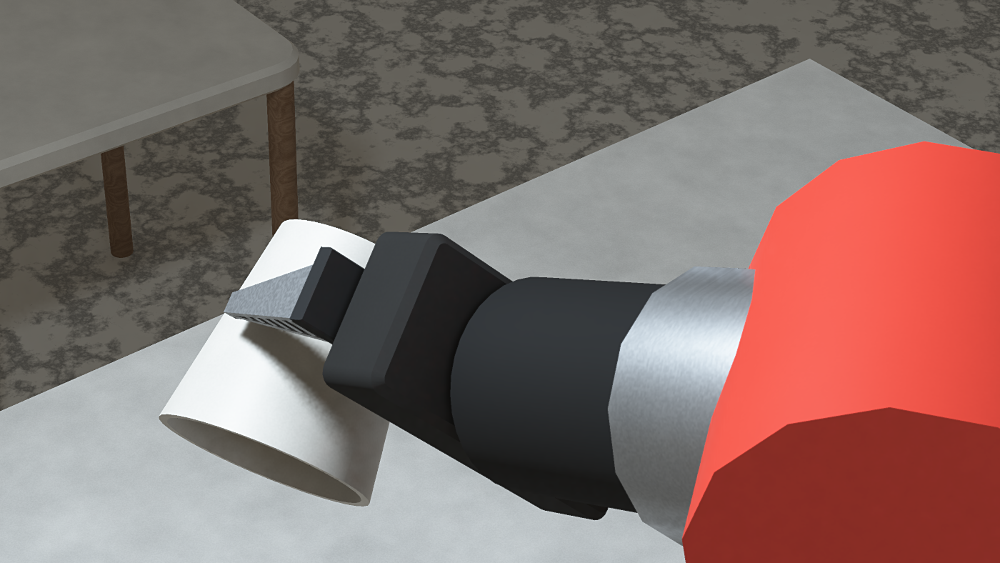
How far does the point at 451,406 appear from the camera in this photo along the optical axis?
0.57m

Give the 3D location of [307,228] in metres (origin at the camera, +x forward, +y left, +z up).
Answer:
(0.658, 0.065, 0.018)

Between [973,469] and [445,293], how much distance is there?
7.68 inches

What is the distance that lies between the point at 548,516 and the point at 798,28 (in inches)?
78.00

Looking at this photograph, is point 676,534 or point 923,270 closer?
point 923,270

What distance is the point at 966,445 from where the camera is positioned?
40.7cm

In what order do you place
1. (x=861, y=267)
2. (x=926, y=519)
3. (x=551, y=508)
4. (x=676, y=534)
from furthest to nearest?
(x=551, y=508) → (x=676, y=534) → (x=861, y=267) → (x=926, y=519)

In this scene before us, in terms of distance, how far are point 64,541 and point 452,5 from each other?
2004 mm

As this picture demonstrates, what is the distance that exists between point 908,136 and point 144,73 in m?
0.80

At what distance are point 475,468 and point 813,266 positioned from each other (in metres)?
0.17

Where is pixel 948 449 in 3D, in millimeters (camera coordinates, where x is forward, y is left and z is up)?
(408, -94, -35)

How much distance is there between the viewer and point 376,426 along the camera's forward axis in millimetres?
650

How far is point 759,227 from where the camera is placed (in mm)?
1335

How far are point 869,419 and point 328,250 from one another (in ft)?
0.69

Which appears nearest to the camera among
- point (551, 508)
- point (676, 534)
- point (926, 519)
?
point (926, 519)

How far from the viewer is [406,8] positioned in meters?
2.97

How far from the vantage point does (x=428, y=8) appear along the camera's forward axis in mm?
2969

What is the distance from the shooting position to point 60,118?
5.969 ft

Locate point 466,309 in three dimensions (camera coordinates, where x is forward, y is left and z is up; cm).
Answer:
(56.8, 1.0, -0.8)

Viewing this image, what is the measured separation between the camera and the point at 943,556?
1.396 feet

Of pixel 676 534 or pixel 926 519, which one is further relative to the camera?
pixel 676 534

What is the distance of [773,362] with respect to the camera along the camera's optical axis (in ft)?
1.45

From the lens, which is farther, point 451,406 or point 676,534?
point 451,406
